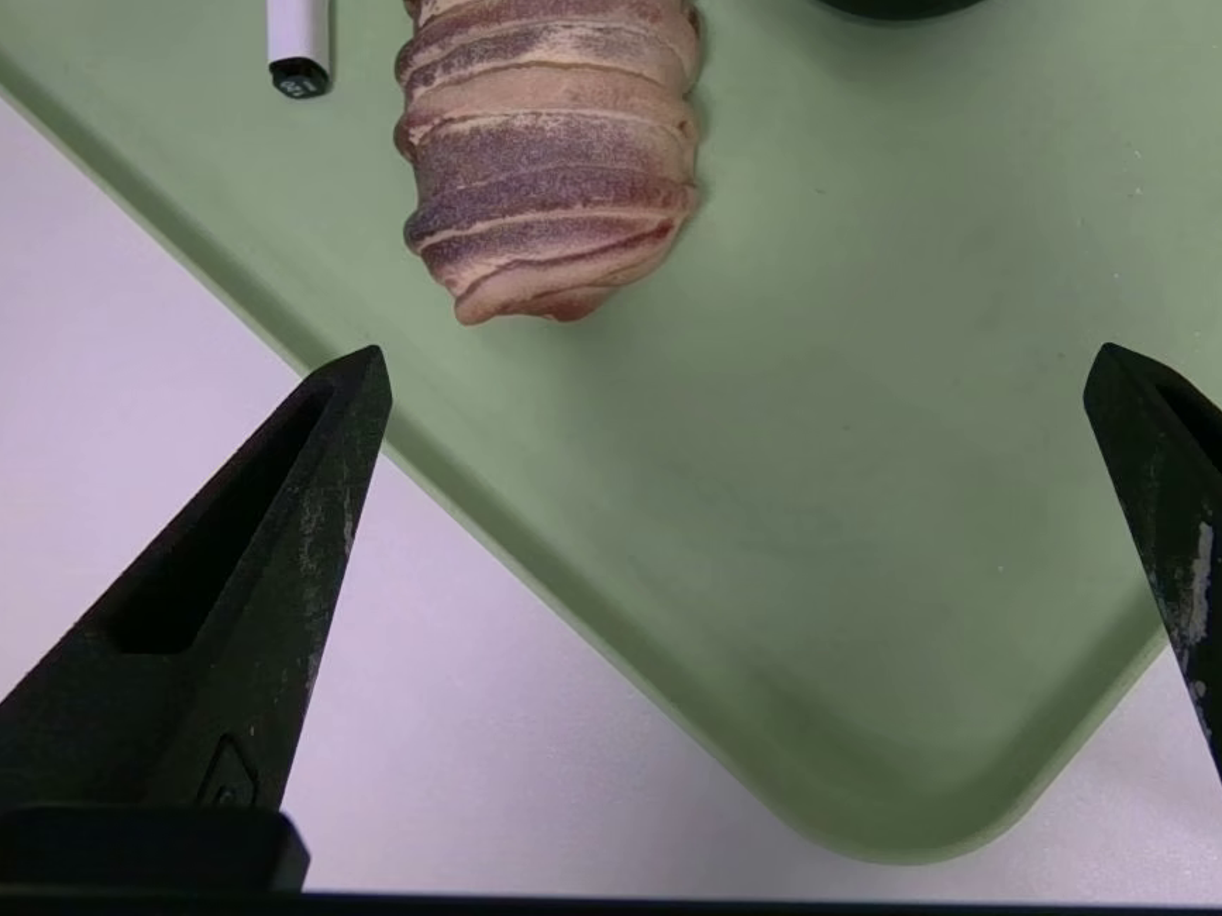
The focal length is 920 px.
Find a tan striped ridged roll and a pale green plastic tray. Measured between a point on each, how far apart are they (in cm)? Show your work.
Tan striped ridged roll: at (551, 51), depth ≈ 18.6 cm
Pale green plastic tray: at (1195, 157), depth ≈ 19.7 cm
Difference in the image plane ≈ 13.9 cm
Depth difference = 19.7 - 18.6 = 1.1 cm
Total distance = √(difference in the image plane² + depth difference²) = √(13.9² + 1.1²) = 13.9 cm
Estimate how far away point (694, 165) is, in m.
0.209
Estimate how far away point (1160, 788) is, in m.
0.185
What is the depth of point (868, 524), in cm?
20.3
